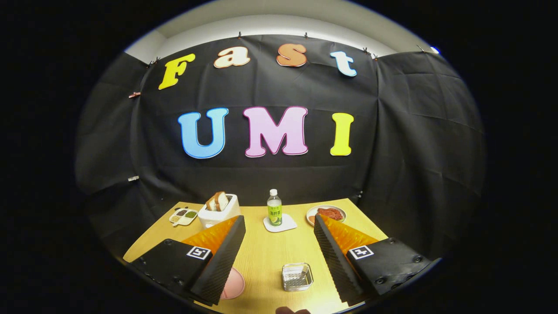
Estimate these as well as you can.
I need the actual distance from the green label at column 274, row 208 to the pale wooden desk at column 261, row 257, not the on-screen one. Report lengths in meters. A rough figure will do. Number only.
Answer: 0.24
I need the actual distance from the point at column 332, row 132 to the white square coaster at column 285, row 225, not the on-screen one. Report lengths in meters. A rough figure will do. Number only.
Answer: 0.63
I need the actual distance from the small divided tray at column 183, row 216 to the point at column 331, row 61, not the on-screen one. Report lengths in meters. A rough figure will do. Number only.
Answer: 1.43
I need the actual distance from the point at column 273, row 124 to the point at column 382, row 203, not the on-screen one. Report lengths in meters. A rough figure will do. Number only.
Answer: 0.92
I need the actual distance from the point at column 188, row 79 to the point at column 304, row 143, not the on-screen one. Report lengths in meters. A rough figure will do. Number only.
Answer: 0.88
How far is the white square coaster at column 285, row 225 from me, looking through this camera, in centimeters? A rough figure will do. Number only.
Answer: 59
